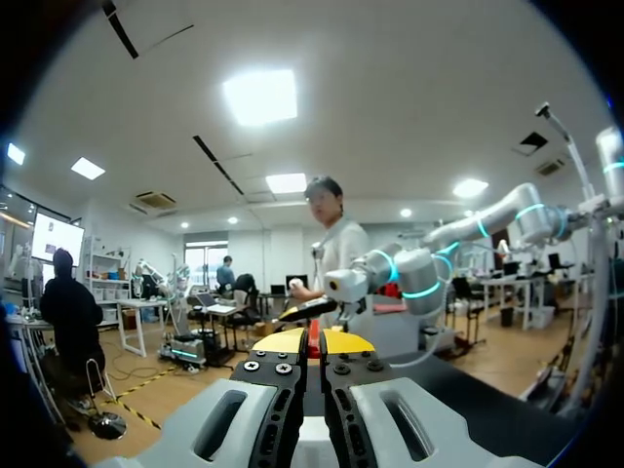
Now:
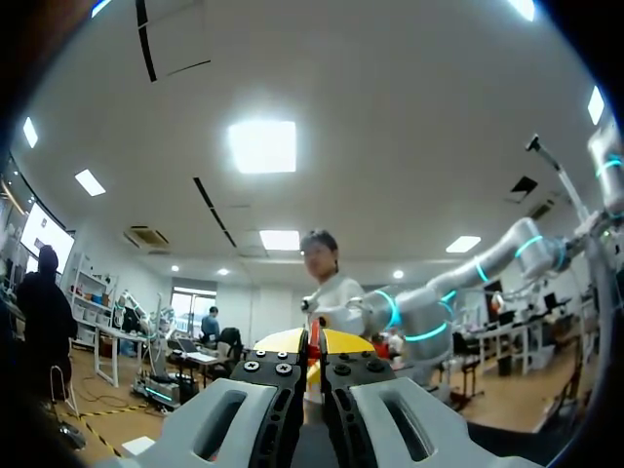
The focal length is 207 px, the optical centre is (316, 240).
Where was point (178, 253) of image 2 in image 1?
[187, 209]
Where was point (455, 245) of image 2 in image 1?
[462, 188]
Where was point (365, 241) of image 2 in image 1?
[371, 180]
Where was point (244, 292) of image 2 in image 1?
[255, 237]
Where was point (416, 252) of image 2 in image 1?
[424, 191]
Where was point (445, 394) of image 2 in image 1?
[449, 337]
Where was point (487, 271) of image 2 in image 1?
[488, 227]
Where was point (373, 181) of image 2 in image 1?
[378, 123]
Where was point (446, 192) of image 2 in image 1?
[452, 136]
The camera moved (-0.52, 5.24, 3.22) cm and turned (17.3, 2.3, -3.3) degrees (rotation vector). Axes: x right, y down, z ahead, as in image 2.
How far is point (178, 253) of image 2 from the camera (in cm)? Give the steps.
Match in image 1: (187, 209)
Lens distortion: too large to triangulate
Estimated depth ≈ 366.4 cm
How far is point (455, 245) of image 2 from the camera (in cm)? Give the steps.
Match in image 1: (462, 188)
Lens distortion: too large to triangulate
Estimated depth ≈ 368.9 cm
